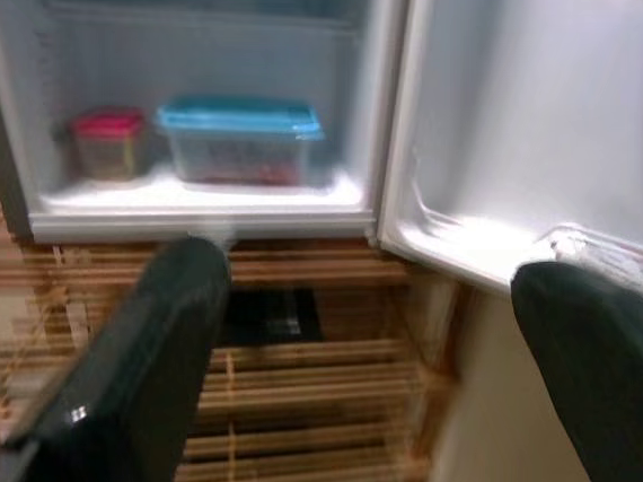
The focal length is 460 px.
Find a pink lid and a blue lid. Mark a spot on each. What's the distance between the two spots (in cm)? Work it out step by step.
Pink lid: pixel (112, 123), depth ≈ 51.5 cm
Blue lid: pixel (210, 113), depth ≈ 53.6 cm
Difference across the image ≈ 10.7 cm
Depth difference = 53.6 − 51.5 = 2.1 cm
Total distance = √(difference across the image² + depth difference²) = √(10.7² + 2.1²) = 10.9 cm
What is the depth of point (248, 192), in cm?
55.0
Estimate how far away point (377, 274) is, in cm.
49.0
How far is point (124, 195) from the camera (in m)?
0.512
